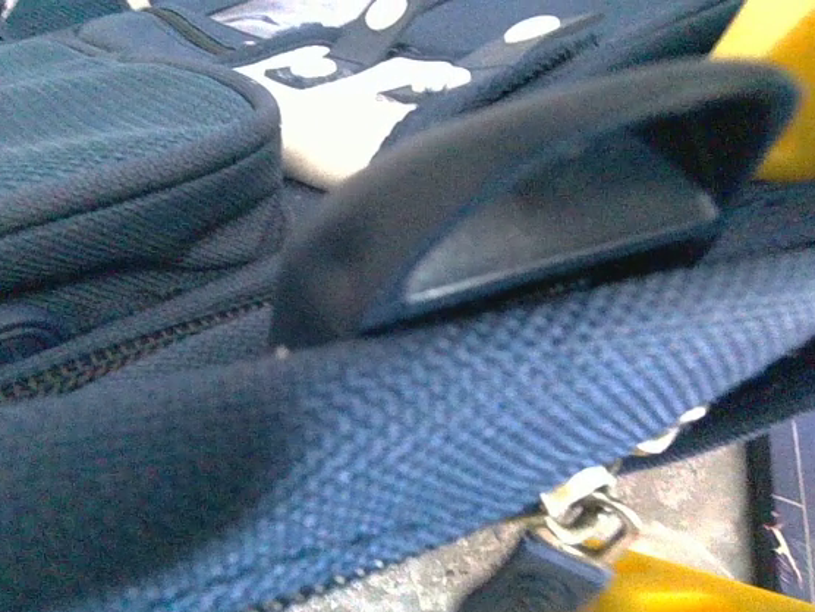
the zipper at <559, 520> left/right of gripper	Right.
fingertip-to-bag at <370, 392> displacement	1 millimeter to the left / 46 millimeters up / 24 millimeters back.
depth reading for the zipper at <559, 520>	76 millimeters.
